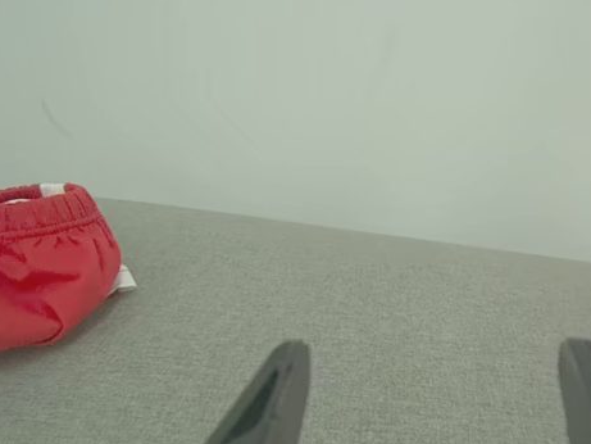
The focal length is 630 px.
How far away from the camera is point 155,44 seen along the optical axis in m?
0.676

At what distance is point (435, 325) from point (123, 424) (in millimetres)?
177

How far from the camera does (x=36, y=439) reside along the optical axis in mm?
268

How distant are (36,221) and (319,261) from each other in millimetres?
174

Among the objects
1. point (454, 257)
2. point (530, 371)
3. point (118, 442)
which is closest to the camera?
point (118, 442)

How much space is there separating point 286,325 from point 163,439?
0.103 metres

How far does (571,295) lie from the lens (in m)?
0.412

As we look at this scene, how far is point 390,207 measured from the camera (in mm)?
693

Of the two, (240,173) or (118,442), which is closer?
(118,442)

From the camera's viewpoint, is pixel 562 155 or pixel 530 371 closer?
pixel 530 371

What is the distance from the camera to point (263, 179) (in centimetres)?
70.2

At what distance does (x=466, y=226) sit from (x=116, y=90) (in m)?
0.381

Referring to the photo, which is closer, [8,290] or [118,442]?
[118,442]

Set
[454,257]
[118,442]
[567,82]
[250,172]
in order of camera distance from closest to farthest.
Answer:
1. [118,442]
2. [454,257]
3. [567,82]
4. [250,172]

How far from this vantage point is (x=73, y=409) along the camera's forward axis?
0.285 m

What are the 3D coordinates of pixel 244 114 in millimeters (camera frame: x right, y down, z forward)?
(-47, -105, 685)

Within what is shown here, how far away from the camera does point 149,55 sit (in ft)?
2.230

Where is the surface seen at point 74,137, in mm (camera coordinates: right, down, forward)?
(-218, -80, 715)

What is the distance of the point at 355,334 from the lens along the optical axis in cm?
34.2

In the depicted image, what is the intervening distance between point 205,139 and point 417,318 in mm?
396

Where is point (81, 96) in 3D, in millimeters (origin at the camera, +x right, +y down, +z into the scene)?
(-205, -118, 701)

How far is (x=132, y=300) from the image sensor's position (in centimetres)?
37.1

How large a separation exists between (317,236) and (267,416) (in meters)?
0.401
